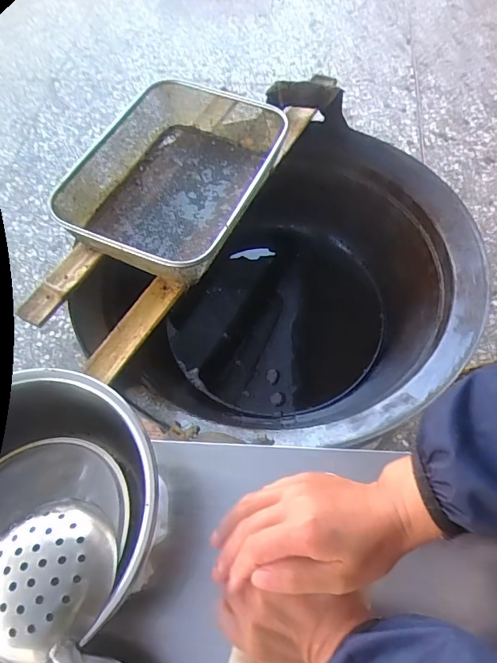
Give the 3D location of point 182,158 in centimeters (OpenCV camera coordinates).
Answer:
(-11.3, -29.5, 78.0)

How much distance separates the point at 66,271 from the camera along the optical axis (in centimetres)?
67.2

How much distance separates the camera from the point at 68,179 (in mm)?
664

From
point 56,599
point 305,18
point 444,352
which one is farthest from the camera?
point 305,18

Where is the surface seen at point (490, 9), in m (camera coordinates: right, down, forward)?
(1.130, -1.508, 2.138)

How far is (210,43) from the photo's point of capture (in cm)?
220.4

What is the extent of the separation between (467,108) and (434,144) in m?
0.252

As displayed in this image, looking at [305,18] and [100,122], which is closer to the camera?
[100,122]

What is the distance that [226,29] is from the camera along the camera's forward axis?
2249 mm

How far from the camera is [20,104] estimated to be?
212.3 centimetres

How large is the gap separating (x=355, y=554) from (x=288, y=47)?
2.373 m

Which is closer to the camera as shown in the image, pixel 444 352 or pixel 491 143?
pixel 444 352

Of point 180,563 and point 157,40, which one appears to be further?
point 157,40

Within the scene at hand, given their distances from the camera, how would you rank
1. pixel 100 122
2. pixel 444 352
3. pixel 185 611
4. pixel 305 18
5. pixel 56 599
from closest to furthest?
1. pixel 56 599
2. pixel 185 611
3. pixel 444 352
4. pixel 100 122
5. pixel 305 18

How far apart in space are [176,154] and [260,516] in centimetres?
65.2

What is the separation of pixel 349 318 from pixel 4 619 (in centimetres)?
92.6

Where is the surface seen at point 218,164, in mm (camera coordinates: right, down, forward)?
(-51, -281, 769)

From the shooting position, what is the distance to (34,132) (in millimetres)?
2019

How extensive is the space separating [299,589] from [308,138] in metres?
0.766

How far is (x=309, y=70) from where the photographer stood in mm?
2087

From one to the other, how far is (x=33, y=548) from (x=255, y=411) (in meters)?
0.470

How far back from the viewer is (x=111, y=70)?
226.2cm

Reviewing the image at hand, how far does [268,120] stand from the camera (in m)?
0.743
